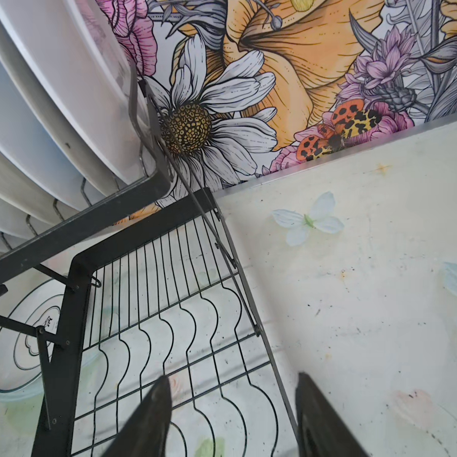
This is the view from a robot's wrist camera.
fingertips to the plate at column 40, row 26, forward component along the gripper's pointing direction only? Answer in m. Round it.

The plate at column 40, row 26 is 0.09 m ahead.

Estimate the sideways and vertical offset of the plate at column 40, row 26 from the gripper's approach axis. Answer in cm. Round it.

Move the gripper 9 cm to the left and 12 cm up.

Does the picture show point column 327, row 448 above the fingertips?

No.

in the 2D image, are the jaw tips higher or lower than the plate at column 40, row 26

The jaw tips are lower in the 2D image.

